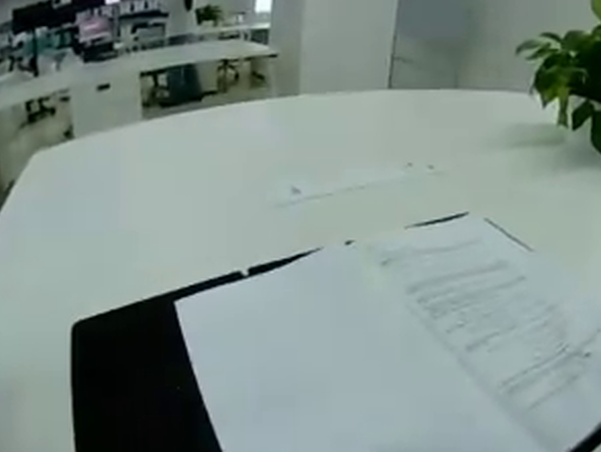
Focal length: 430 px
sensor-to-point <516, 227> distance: 50.0 cm
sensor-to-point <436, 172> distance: 65.8 cm
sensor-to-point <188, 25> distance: 418.1 cm
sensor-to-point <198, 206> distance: 57.1 cm
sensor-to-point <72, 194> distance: 65.4 cm
